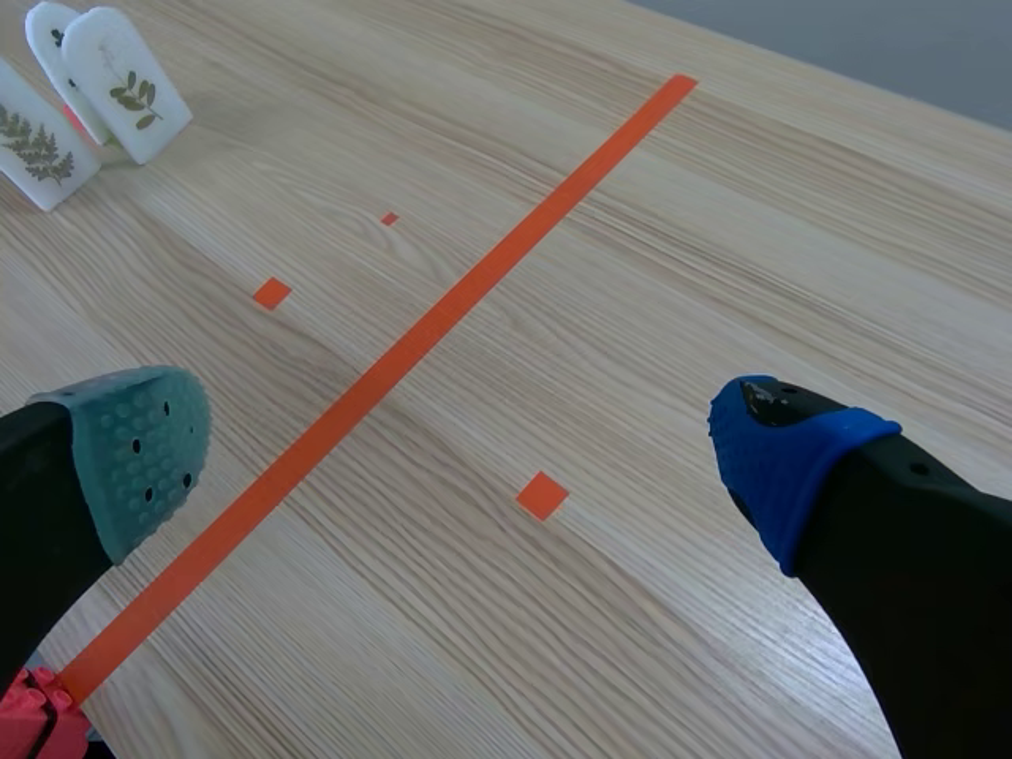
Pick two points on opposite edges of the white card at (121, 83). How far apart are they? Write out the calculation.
Real size ≈ 5.6 cm
Edges: (91, 104), (155, 60)
Size in pixels = √((155 − 91)² + (104 − 60)²) = 78 px
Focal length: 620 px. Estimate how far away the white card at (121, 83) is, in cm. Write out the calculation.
Depth = focal length × real size / size in pixels = 620 × 5.6 / 78 = 44.5 cm
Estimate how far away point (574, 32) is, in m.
0.504
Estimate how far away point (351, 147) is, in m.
0.457
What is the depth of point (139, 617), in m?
0.302
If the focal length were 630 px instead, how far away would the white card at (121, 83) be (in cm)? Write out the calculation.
Depth = focal length × real size / size in pixels = 630 × 5.6 / 78 = 45.2 cm
